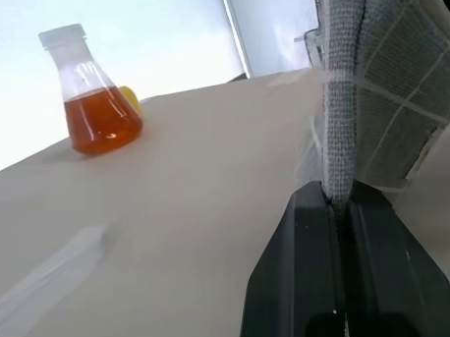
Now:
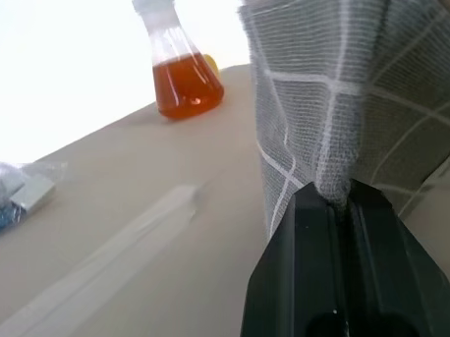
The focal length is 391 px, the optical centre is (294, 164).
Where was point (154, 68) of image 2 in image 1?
[66, 103]
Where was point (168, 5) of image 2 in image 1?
[79, 39]
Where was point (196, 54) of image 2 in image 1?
[112, 87]
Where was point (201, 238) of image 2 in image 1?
[107, 281]
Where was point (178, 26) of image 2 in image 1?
[90, 60]
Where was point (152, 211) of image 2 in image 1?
[58, 256]
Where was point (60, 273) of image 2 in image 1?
out of view
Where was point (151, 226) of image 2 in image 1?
[55, 273]
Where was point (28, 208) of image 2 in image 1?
out of view
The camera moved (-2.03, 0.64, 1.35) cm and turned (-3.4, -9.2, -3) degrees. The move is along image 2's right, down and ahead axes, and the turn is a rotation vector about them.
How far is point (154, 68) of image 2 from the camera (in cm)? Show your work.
Match in image 1: (66, 103)
Lens distortion: small
Without the rotation = (66, 103) rotated by (3.4, 9.2, 3) degrees = (145, 75)
Shift in x = 145 - 154 = -9 px, too small to triangulate
Depth by eye ~ 53.6 cm
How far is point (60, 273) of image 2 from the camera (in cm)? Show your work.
Match in image 1: out of view, so can't triangulate
Depth by eye ~ 25.1 cm
